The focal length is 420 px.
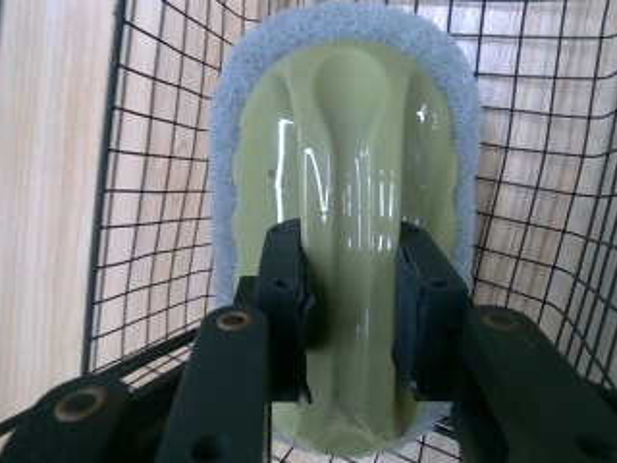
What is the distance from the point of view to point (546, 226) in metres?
0.153

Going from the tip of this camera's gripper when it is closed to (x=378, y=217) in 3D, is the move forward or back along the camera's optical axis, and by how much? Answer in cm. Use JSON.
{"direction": "back", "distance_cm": 2.7}

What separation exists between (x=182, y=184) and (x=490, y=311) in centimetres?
17.7

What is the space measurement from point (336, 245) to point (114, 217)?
0.192m

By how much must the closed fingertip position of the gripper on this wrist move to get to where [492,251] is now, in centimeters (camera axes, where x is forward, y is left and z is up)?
(4.8, -6.3, 0.0)

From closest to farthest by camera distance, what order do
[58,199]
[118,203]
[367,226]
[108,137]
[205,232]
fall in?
[367,226] < [108,137] < [205,232] < [118,203] < [58,199]

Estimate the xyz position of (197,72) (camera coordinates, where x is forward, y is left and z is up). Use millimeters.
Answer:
(208, 55, 79)

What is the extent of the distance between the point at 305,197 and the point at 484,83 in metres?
0.108

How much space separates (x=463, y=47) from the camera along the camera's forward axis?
0.526 feet

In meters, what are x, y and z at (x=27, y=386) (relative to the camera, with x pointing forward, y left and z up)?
(0.289, 0.198, -0.110)

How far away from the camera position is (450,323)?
3.04 inches

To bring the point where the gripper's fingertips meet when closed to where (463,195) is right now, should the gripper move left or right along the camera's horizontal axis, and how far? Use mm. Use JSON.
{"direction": "right", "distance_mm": 32}

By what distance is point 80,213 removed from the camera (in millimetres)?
253

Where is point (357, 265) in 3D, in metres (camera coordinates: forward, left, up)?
(0.087, -0.010, -0.007)

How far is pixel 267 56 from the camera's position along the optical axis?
4.26 inches

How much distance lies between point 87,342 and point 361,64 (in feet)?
0.407

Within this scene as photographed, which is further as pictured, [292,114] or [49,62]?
[49,62]

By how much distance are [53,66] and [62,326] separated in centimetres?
16.4

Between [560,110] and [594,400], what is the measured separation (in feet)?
0.414

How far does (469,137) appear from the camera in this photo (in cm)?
10.6

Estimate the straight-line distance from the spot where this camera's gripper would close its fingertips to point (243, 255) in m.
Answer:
0.025

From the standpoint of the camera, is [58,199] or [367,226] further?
[58,199]

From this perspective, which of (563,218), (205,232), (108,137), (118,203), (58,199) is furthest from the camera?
(58,199)

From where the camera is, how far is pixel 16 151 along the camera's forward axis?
0.272 m

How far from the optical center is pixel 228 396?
0.056 meters

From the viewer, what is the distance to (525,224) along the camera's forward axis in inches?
6.17

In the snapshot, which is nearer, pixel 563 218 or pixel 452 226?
pixel 452 226
